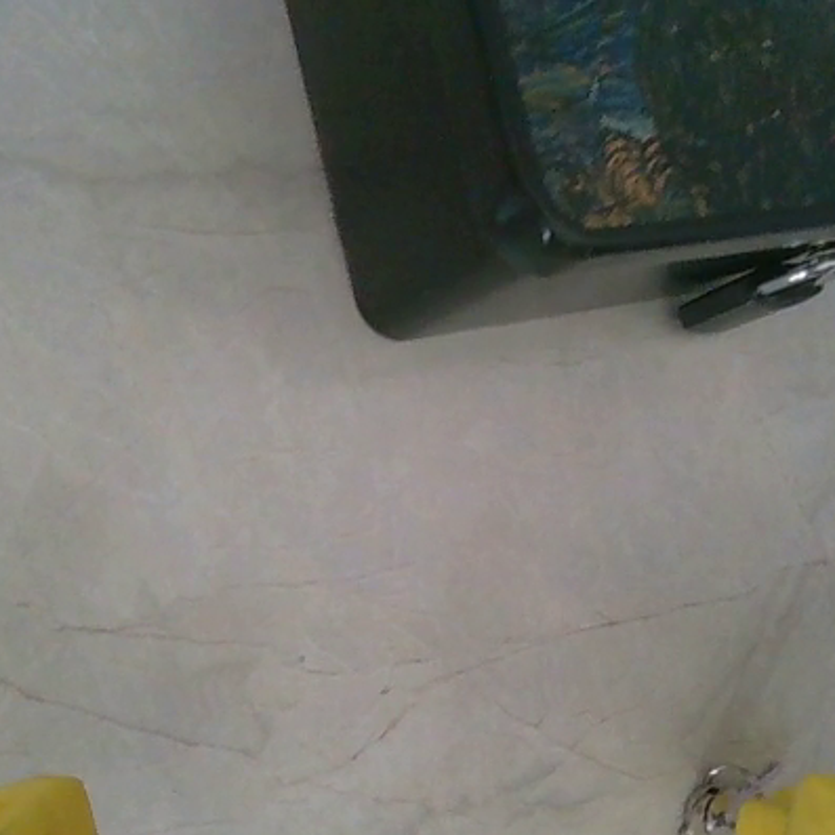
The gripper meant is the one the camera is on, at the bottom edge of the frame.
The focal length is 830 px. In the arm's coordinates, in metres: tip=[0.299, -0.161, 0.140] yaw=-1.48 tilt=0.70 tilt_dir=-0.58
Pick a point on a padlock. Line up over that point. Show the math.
Padlock: at (762, 284)
Going straight down, the gripper lands at: (205, 688)
Offset right in the picture ≈ 0.143 m
Offset up in the picture ≈ 0.107 m
Picture right, in the arm's axes = (cos(yaw), sin(yaw)) = (cos(-1.48), sin(-1.48)) = (0.091, -0.996)
Picture up, in the arm's axes = (-sin(yaw), cos(yaw)) = (0.996, 0.091)
Move = offset right * picture right + offset up * picture up = 0.143 * (0.091, -0.996) + 0.107 * (0.996, 0.091) = (0.120, -0.133) m
New position = tip + move = (0.299, -0.161) + (0.120, -0.133) = (0.419, -0.294) m
Length of the move = sqrt(0.120^2 + (-0.133)^2) = 0.179 m
Lined up to begin with (within 0.02 m)? 0.179 >= 0.02, so no
